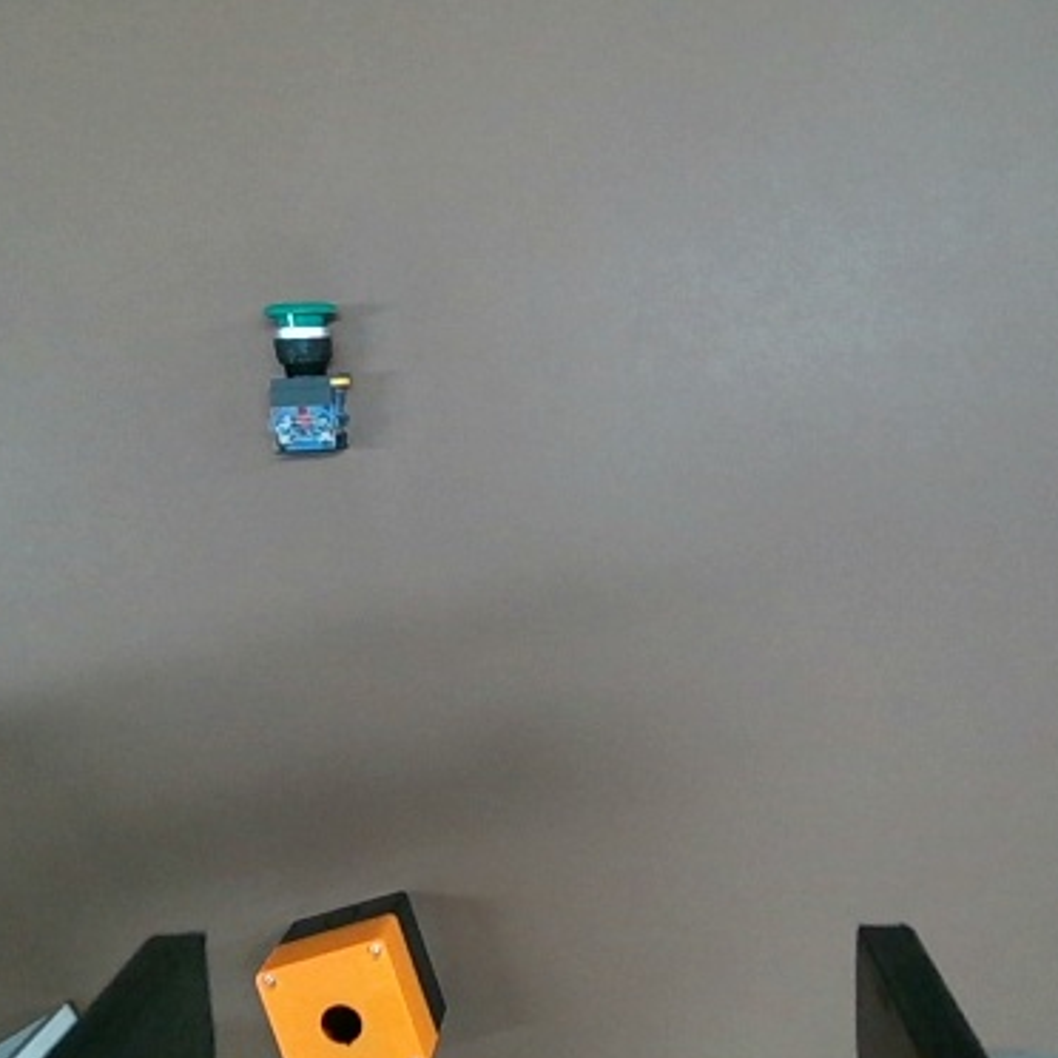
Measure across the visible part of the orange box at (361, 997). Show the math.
True size ≈ 8.7 cm
Edge pixels: (273, 1027), (432, 974)
Apparent size = √((432 − 273)² + (1027 − 974)²) = 168 px
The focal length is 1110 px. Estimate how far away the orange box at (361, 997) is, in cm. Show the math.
Depth = focal length × true size / apparent size = 1110 × 8.7 / 168 = 57.5 cm
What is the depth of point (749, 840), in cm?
62.2
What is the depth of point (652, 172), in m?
0.583
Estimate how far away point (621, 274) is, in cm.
58.9
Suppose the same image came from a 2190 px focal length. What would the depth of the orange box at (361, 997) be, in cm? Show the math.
Depth = focal length × true size / apparent size = 2190 × 8.7 / 168 = 113.4 cm
